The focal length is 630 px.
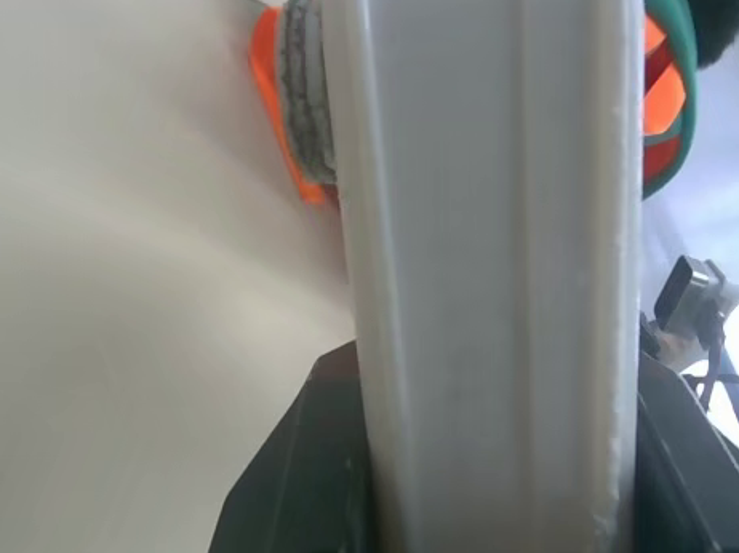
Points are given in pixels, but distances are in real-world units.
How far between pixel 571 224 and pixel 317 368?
0.035m

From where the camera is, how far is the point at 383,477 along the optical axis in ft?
0.196

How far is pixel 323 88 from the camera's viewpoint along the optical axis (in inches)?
2.46

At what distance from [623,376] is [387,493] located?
25 mm

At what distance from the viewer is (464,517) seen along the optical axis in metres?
0.059

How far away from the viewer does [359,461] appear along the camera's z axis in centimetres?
5.9

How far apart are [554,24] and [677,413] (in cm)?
3.9

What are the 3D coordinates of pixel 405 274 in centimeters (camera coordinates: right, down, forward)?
(0.3, 0.0, 5.7)

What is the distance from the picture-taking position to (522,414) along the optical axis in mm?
56

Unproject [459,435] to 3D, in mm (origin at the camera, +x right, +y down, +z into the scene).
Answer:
(8, 15, 57)

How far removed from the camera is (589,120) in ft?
0.179

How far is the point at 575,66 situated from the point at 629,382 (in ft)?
0.093

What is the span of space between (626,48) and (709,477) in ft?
0.125

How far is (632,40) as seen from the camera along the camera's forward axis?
54 mm

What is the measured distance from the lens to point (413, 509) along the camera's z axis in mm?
59

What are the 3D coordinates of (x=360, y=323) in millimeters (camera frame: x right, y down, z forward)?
(-1, 4, 59)

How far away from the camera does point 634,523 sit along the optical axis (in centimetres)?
5.8

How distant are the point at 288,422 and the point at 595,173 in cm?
3.9
